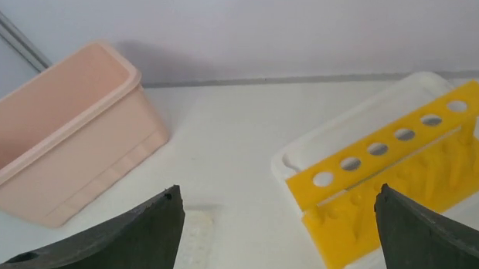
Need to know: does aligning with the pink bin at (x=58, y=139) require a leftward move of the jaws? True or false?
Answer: True.
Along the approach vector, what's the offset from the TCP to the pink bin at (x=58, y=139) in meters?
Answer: Approx. 0.22 metres.
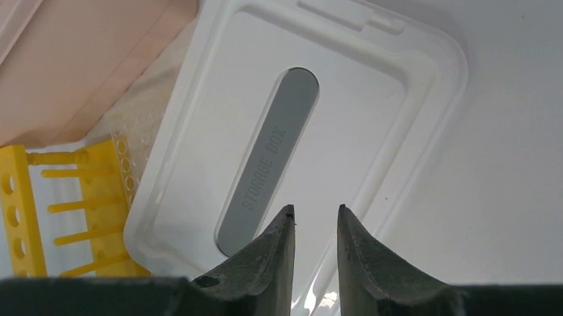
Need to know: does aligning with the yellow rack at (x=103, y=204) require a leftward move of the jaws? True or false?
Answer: True.
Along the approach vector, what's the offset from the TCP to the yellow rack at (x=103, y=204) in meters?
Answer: Approx. 0.13 metres.
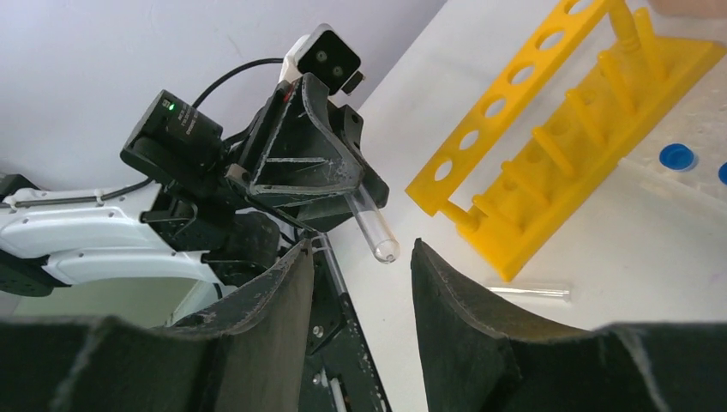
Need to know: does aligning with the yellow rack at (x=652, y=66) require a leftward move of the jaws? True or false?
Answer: False.
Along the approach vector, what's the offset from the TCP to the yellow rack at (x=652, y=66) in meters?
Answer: Approx. 0.17 metres.
